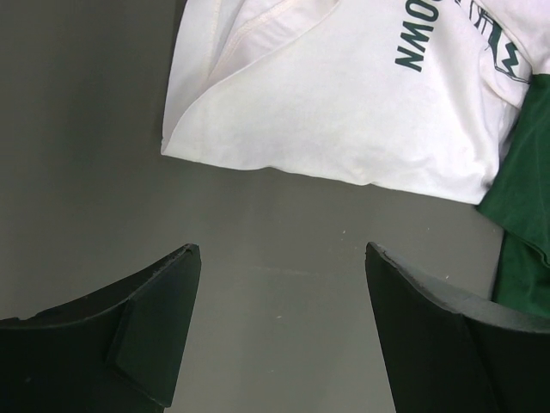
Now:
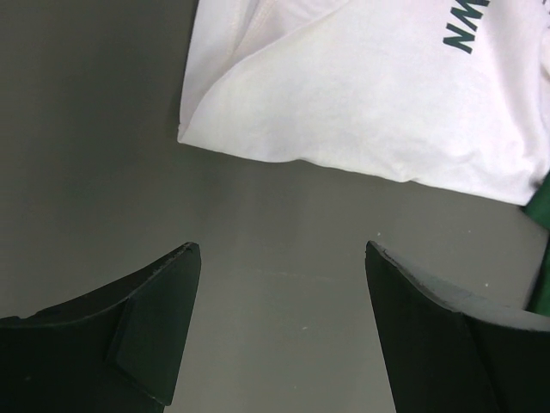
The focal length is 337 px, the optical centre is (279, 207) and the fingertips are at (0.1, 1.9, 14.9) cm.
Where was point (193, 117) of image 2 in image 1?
[174, 132]
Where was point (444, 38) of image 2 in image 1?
[396, 59]
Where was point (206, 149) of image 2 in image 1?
[186, 159]
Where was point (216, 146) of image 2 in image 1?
[195, 157]
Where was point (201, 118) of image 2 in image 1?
[181, 133]
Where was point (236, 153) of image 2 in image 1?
[213, 163]
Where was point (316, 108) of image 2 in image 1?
[283, 123]
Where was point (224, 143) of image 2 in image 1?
[202, 154]
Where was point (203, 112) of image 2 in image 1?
[182, 128]
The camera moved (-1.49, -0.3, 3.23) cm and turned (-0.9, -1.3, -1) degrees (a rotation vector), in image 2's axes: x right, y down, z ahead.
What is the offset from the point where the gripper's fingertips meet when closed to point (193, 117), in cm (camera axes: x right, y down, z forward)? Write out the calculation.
In image 1: (174, 132)
Lens distortion: small
Without the rotation = (174, 132) rotated by (0.9, 1.3, 1) degrees = (183, 125)
Disparity in x = 183 - 193 = -10 px
Pixels from centre = 183 - 279 = -96 px
Depth = (focal length * move right - pixels from centre * move ahead) / disparity = (337 * (-1.49) - (-96) * 3.23) / (-10) = (-502.13 - (-310.08)) / (-10) = -192.05 / (-10) = 19.2 cm
Right of the camera = (x - centre x) * depth / focal length = (193 - 279) * 19.2 / 337 = -4.9 cm
Down from the camera = (y - centre y) * depth / focal length = (117 - 207) * 19.2 / 337 = -5.1 cm
From the fingertips = (right, down, depth) - fingertips = (-4.9, -5.1, 19.2) - (0.1, 1.9, 14.9) = (-5.0, -7.0, 4.3) cm
Is that point where the fingertips would close? no
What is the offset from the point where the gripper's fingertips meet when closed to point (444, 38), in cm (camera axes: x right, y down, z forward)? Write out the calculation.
In image 1: (396, 59)
Lens distortion: small
Without the rotation = (396, 59) rotated by (0.9, 1.3, 1) degrees = (408, 54)
Disparity in x = 408 - 444 = -36 px
Pixels from centre = 408 - 279 = 129 px
Depth = (focal length * move right - pixels from centre * move ahead) / disparity = (337 * (-1.49) - 129 * 3.23) / (-36) = (-502.13 - 416.67) / (-36) = -918.8 / (-36) = 25.5 cm
Right of the camera ~ 12.7 cm
Down from the camera ~ -12.9 cm
From the fingertips = (right, down, depth) - fingertips = (12.7, -12.9, 25.5) - (0.1, 1.9, 14.9) = (12.6, -14.8, 10.6) cm
Is that point where the fingertips would close? no
